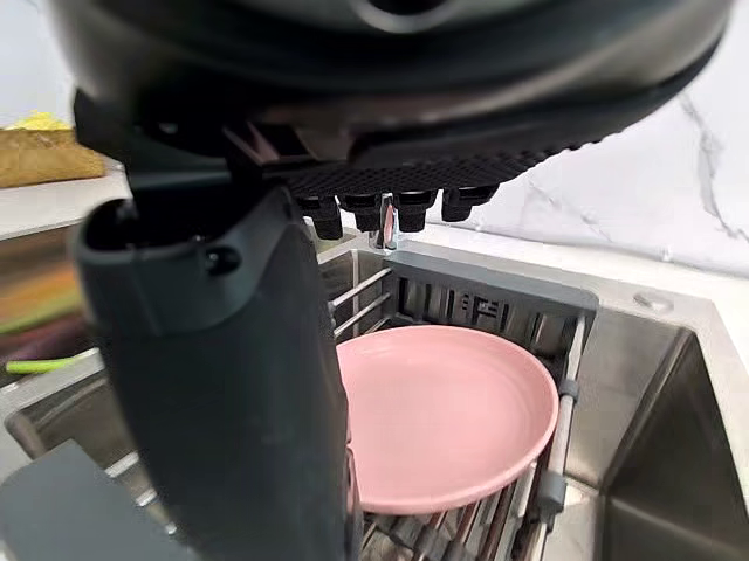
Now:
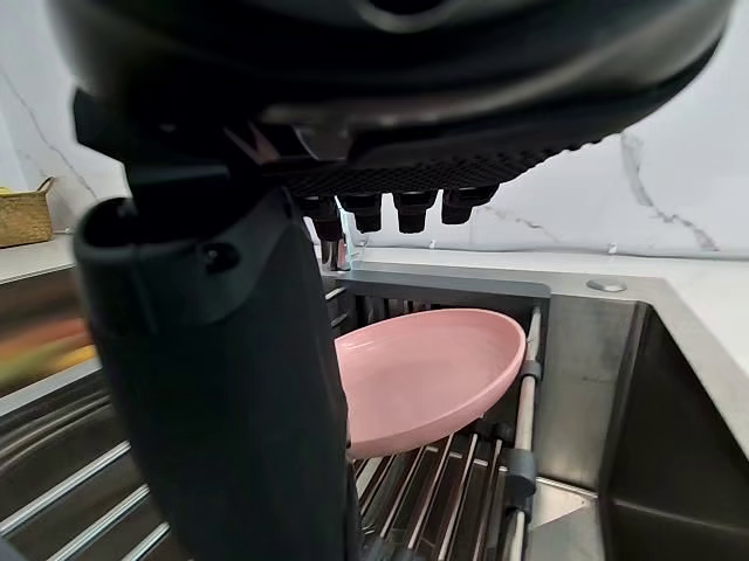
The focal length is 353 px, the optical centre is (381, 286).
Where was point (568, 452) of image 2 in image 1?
[582, 448]
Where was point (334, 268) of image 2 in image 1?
[380, 245]
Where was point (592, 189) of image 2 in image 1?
[658, 192]
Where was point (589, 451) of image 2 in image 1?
[603, 451]
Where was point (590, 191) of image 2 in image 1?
[655, 192]
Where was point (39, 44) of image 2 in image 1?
out of view
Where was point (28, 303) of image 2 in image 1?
hidden
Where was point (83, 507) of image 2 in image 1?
hidden
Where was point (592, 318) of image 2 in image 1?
[632, 334]
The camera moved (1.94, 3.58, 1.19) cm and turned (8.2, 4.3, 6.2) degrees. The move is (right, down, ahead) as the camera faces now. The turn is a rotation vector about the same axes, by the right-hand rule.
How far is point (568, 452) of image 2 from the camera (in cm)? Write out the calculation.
Same point in image 1: (582, 448)
Lens distortion: small
Corrected for the turn = (582, 448) rotated by (-8.2, -4.3, -6.2) degrees = (581, 482)
Shift in y = 482 - 452 = 30 px
Pixels from centre = 482 - 286 = 196 px
Depth = (focal length * move down - pixels from centre * move ahead) / shift = (353 * 3.58 - 196 * 1.19) / 30 = (1263.74 - 233.24) / 30 = 1030.5 / 30 = 34.4 cm
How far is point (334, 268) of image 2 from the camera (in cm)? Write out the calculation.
Same point in image 1: (380, 245)
Lens distortion: small
Corrected for the turn = (380, 245) rotated by (-8.2, -4.3, -6.2) degrees = (352, 297)
Shift in y = 297 - 268 = 29 px
Pixels from centre = 297 - 286 = 11 px
Depth = (focal length * move down - pixels from centre * move ahead) / shift = (353 * 3.58 - 11 * 1.19) / 29 = (1263.74 - 13.09) / 29 = 1250.65 / 29 = 43.1 cm
